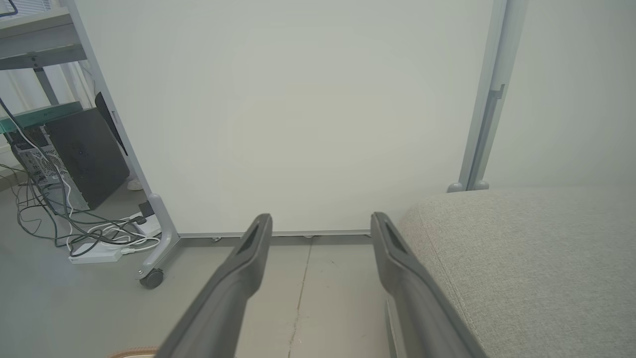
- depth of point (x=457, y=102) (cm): 60.8
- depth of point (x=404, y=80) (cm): 59.0
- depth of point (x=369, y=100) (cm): 61.7
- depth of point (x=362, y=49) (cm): 56.2
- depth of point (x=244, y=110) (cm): 64.4
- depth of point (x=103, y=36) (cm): 57.0
